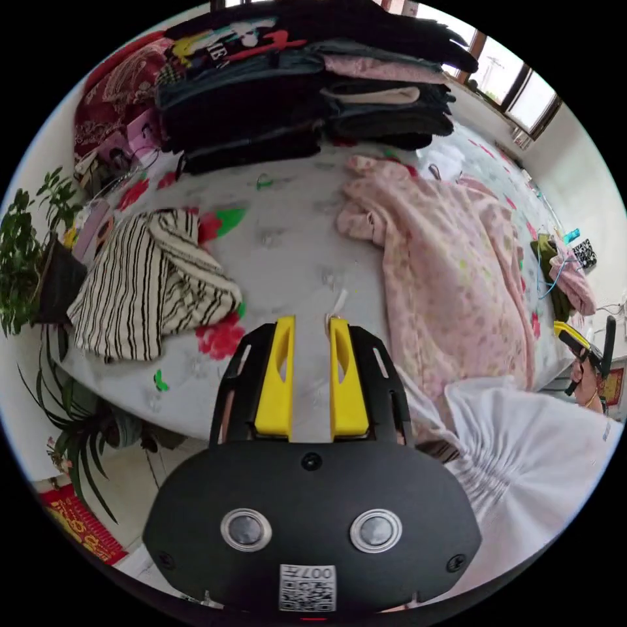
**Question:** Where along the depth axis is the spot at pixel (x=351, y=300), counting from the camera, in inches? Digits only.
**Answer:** 11.5

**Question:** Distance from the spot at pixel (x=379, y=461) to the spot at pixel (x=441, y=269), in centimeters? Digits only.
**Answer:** 33.3

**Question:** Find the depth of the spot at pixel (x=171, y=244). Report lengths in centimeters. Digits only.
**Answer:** 23.2

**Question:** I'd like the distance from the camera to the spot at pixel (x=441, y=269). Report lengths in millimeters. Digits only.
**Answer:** 273

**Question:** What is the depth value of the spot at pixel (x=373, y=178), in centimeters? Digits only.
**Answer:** 32.3

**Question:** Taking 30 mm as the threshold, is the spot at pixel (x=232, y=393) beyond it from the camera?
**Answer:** Yes

